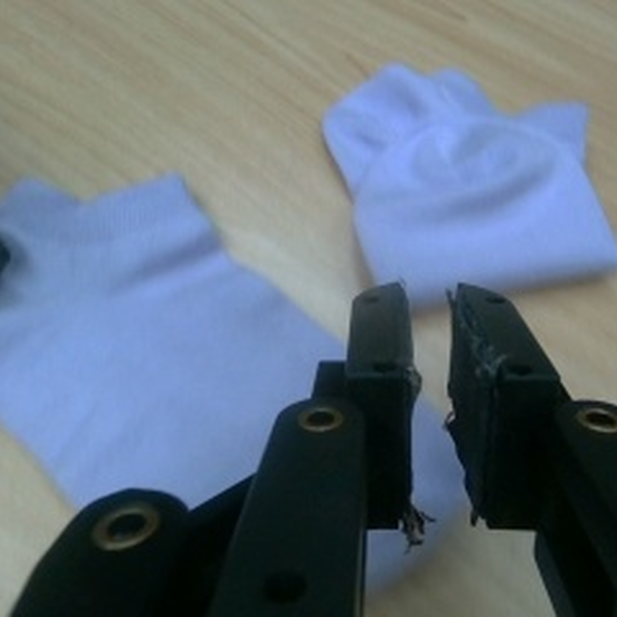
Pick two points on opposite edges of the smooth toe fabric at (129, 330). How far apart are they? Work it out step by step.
Actual span ≈ 8.0 cm
Opposite edges: (20, 439), (217, 244)
Span in pixels = sqrt((217 - 20)^2 + (439 - 244)^2) = 277 px
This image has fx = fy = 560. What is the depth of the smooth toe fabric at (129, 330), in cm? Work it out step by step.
Depth = focal length * actual span / span in pixels = 560 * 8.0 / 277 = 16.2 cm
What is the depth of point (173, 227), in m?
0.181
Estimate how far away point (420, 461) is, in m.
0.158
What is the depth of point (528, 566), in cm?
14.8
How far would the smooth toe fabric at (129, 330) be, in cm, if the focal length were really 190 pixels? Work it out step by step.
Depth = focal length * actual span / span in pixels = 190 * 8.0 / 277 = 5.5 cm
